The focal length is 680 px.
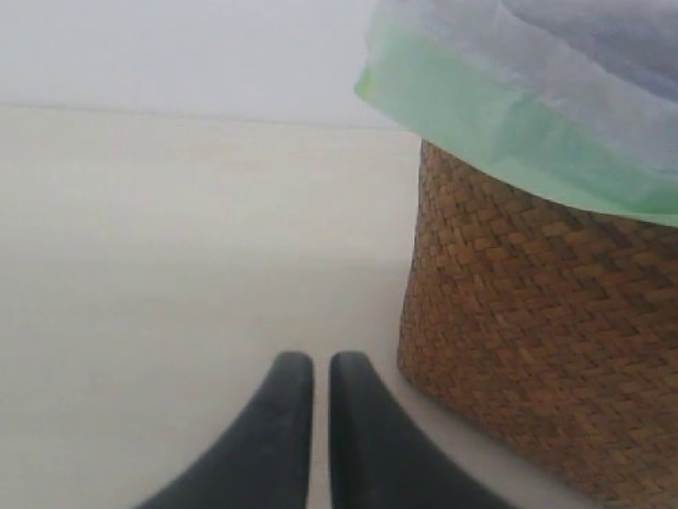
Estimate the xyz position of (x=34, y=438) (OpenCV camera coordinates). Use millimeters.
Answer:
(-149, 90, 337)

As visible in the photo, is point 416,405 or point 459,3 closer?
point 459,3

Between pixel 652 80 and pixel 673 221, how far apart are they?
0.043m

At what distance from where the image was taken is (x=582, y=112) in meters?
0.213

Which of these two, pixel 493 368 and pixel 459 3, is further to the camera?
pixel 493 368

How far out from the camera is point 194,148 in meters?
0.611

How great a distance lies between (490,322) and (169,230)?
0.896 ft

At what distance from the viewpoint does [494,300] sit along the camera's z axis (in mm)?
300

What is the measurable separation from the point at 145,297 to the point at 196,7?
302mm

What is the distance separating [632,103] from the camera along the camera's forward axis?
203 millimetres

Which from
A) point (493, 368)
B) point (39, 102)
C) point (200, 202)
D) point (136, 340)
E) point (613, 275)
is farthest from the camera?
point (39, 102)

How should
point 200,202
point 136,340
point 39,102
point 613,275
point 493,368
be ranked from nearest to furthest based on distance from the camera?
point 613,275, point 493,368, point 136,340, point 200,202, point 39,102

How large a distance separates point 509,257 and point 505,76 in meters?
0.086

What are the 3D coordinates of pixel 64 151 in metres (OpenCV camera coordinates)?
(-0.236, -0.089, 0.589)

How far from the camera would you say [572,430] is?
1.004ft

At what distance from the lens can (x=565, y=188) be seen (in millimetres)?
223

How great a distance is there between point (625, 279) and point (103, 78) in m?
0.541

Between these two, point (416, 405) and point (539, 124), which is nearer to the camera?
point (539, 124)

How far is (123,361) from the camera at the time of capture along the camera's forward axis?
38.4cm

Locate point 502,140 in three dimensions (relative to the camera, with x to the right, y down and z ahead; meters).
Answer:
(0.055, -0.038, 0.229)

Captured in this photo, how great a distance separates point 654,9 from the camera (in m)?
0.192

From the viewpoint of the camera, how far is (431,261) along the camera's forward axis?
32.8 centimetres

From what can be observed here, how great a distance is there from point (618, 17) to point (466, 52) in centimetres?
4.7
